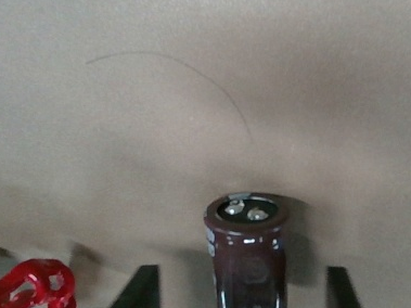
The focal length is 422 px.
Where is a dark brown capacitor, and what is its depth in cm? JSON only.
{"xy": [249, 301], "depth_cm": 13.9}
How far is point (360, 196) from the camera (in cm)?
15.6
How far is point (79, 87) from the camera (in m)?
0.153
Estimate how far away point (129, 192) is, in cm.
16.3
